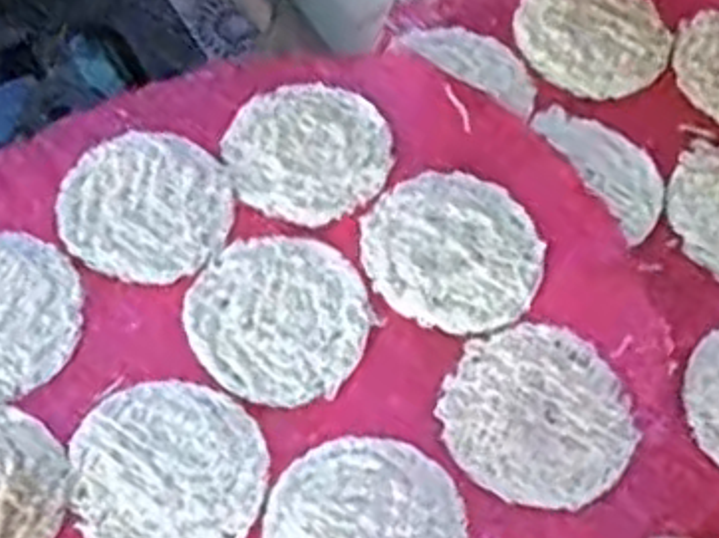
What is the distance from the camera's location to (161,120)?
566mm

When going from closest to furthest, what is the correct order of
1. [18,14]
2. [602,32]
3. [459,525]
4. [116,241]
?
[459,525] < [116,241] < [602,32] < [18,14]

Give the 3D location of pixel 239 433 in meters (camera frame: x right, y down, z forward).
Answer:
(-0.050, 0.069, 0.477)

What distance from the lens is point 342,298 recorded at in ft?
1.678

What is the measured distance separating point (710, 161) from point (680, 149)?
0.051ft

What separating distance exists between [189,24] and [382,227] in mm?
822

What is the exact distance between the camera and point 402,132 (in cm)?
55.8

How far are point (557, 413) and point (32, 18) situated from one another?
880mm

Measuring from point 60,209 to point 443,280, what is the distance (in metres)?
0.179

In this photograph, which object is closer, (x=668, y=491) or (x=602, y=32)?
(x=668, y=491)

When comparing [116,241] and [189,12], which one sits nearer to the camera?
[116,241]

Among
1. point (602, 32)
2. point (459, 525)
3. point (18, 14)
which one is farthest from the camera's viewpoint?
point (18, 14)

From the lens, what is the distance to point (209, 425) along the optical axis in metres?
0.476

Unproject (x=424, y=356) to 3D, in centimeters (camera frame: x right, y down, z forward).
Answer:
(2.8, 3.8, 50.6)

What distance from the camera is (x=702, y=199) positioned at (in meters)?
0.567

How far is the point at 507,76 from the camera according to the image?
23.35 inches

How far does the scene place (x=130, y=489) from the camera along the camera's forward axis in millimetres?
459

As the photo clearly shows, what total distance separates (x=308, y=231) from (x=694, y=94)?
0.222 m

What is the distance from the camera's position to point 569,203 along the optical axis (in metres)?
0.551

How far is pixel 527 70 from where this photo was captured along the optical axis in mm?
599

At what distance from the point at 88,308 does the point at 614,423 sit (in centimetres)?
23.3

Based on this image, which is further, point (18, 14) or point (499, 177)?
point (18, 14)

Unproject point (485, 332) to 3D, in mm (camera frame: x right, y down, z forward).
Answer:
(56, 28, 511)
